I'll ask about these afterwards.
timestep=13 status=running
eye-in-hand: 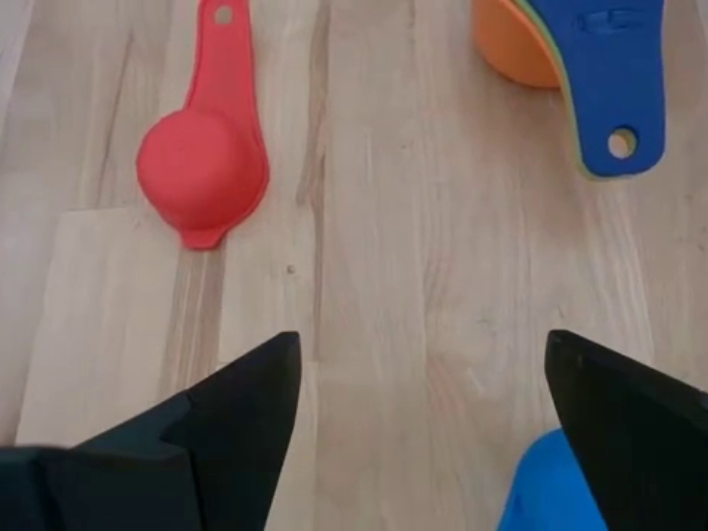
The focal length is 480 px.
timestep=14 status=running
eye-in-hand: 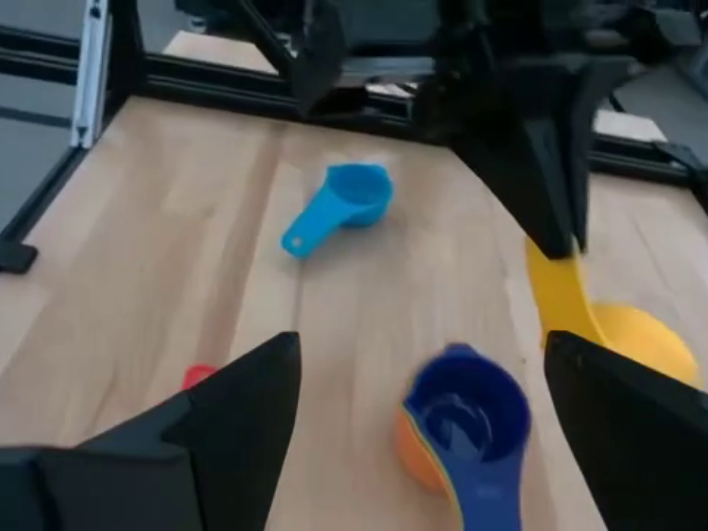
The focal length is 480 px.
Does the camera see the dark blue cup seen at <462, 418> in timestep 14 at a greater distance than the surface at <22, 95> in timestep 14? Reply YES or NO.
NO
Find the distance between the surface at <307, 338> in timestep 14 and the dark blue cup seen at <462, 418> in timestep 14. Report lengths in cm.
12.9
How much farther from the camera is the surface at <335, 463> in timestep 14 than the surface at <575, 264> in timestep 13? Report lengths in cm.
11.0
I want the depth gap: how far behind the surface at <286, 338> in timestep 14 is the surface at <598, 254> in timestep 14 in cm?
39.0
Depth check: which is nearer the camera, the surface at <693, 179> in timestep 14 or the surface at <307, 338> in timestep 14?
surface at <307, 338> in timestep 14
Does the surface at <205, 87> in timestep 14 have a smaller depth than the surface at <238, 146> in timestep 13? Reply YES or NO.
NO
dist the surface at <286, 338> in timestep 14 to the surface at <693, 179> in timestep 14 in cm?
68.7
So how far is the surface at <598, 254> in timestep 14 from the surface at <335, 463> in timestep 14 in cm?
35.4
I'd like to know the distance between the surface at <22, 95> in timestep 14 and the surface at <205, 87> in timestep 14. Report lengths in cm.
184.4
